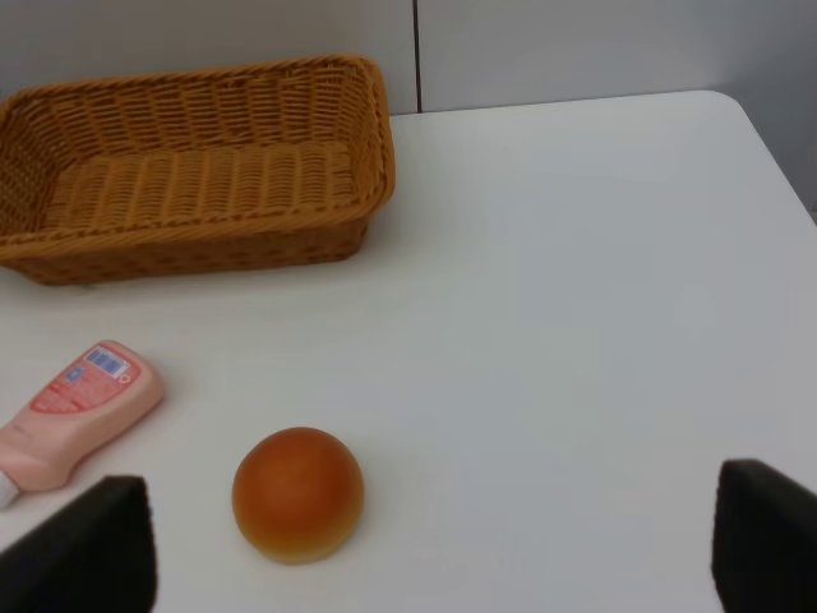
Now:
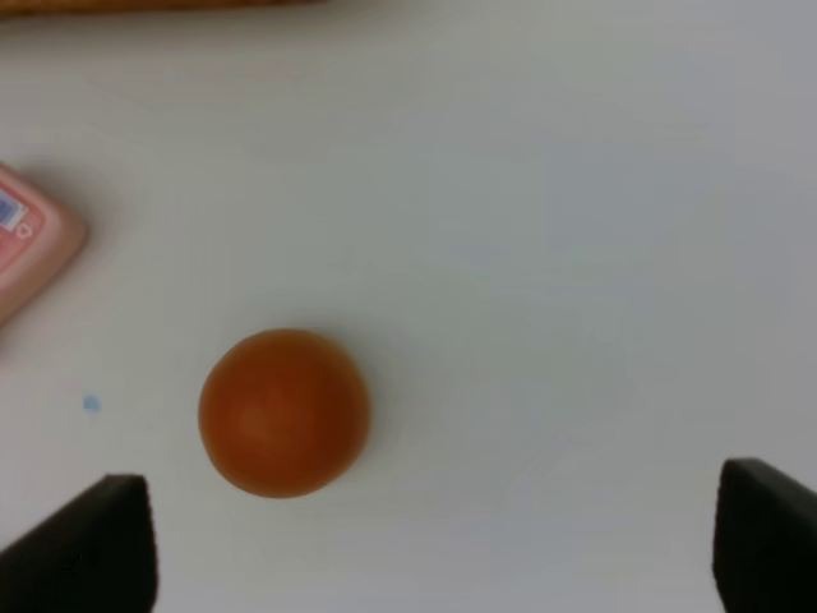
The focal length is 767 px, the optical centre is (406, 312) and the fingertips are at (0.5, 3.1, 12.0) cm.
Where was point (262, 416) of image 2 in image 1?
[283, 472]
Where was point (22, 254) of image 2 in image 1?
[121, 393]
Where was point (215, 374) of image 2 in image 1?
[247, 457]
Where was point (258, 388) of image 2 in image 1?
[280, 453]
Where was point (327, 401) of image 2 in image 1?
[331, 463]
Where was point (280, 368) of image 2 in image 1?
[297, 441]
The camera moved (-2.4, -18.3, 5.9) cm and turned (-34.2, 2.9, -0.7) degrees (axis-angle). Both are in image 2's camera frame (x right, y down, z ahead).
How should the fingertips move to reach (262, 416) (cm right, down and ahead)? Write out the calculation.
Match in image 1: (283, 472)
Lens distortion: small
Without the rotation = (283, 472) rotated by (34.2, -2.9, 0.7) degrees = (234, -7)
Disparity in y = -7 - 416 = -423 px
Pixels from centre = -7 - 312 = -319 px
Depth = (focal length × move down - pixels from centre × move ahead) / disparity = (767 × (-18.3) - (-319) × 5.9) / (-423) = (-14036.1 - (-1882.1)) / (-423) = -12154 / (-423) = 28.7 cm
Right of the camera = (x - centre x) × depth / focal length = (262 - 406) × 28.7 / 767 = -5.4 cm
Down from the camera = (y - centre y) × depth / focal length = (416 - 312) × 28.7 / 767 = 3.9 cm
Offset = (right, down, depth) - fingertips = (-5.4, 3.9, 28.7) - (0.5, 3.1, 12.0) = (-5.9, 0.8, 16.7) cm
Between the fingers? no
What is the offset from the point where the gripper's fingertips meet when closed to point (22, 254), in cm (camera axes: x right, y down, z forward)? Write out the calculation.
Match in image 1: (121, 393)
Lens distortion: small
Without the rotation = (121, 393) rotated by (34.2, -2.9, 0.7) degrees = (36, -107)
Disparity in y = -107 - 254 = -361 px
Pixels from centre = -107 - 312 = -419 px
Depth = (focal length × move down - pixels from centre × move ahead) / disparity = (767 × (-18.3) - (-419) × 5.9) / (-361) = (-14036.1 - (-2472.1)) / (-361) = -11564 / (-361) = 32.0 cm
Right of the camera ≈ -15.8 cm
Down from the camera ≈ -2.4 cm
Offset = (right, down, depth) - fingertips = (-15.8, -2.4, 32.0) - (0.5, 3.1, 12.0) = (-16.3, -5.5, 20.0) cm
Between the fingers? no
